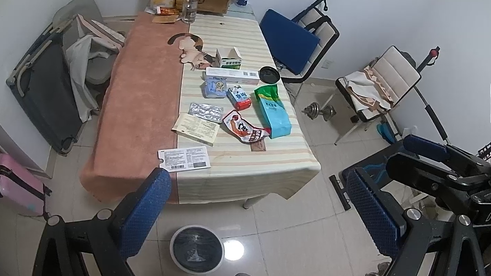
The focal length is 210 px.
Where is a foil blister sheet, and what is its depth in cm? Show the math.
Location: (206, 111)
Edge pixels: (189, 107), (222, 116)
Span in pixels = sqrt((222 - 189)^2 + (116 - 107)^2) = 34 px
True span ≈ 12.1 cm
Distance from the camera = focal length * true span / span in pixels = 210 * 12.1 / 34 = 74.7 cm
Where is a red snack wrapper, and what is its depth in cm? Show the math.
Location: (243, 129)
Edge pixels: (223, 117), (260, 140)
Span in pixels = sqrt((260 - 223)^2 + (140 - 117)^2) = 44 px
True span ≈ 14.6 cm
Distance from the camera = focal length * true span / span in pixels = 210 * 14.6 / 44 = 69.7 cm
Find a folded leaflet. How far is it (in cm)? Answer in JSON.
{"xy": [197, 129], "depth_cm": 64.8}
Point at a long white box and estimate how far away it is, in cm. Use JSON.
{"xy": [233, 75], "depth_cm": 83.0}
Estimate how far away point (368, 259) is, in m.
1.140
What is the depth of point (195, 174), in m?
0.564
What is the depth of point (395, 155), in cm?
12.0
